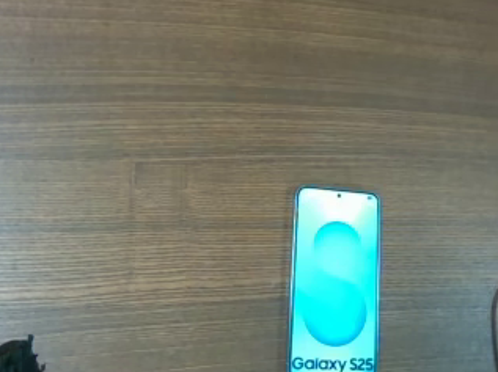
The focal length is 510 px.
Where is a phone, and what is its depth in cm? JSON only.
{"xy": [336, 222], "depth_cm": 40.3}
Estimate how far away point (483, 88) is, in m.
0.475
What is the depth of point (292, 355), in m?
0.376
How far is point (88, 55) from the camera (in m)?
0.383
